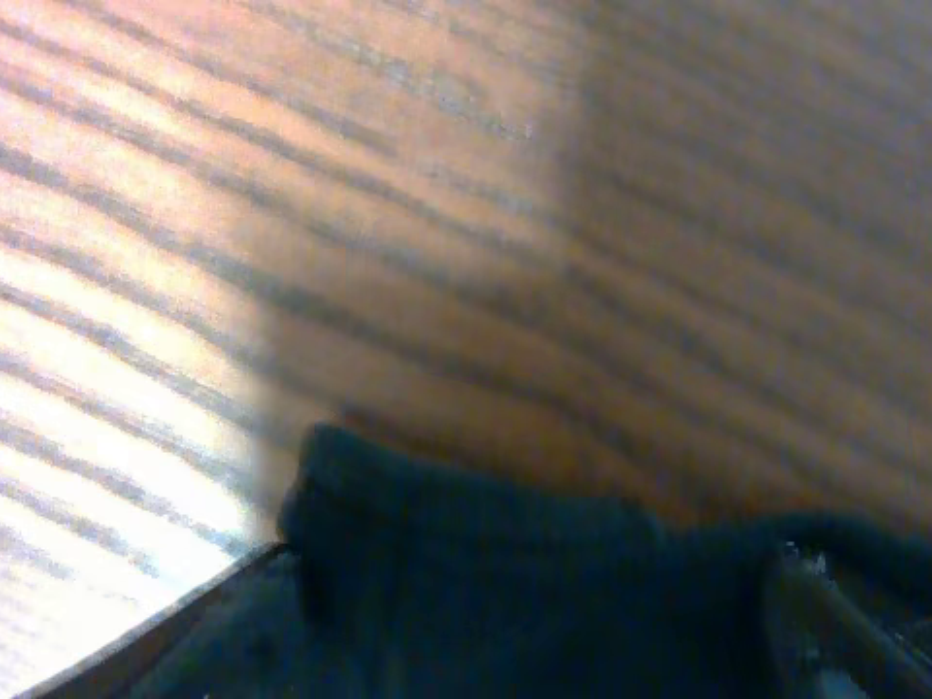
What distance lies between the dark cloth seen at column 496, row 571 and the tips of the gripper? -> 0.005 meters
